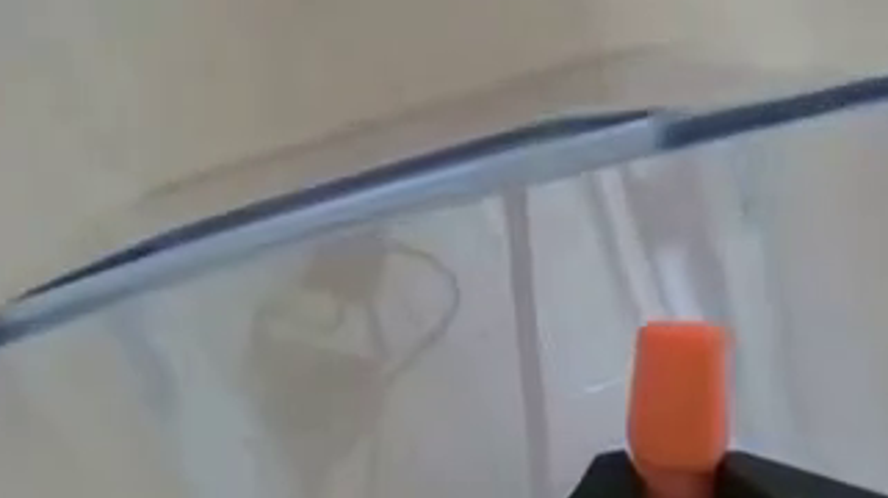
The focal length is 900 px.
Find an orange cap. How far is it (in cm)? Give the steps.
Pixel: (681, 347)
Endpoints: (629, 431), (726, 431)
Size in the image = 726 - 629 = 97 px
Actual size ≈ 1.0 cm
Distance from the camera = focal length × actual size / size in the image = 900 × 1.0 / 97 = 9.3 cm
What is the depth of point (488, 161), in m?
0.20
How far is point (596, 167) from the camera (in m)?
0.20
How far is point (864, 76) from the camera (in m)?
0.20
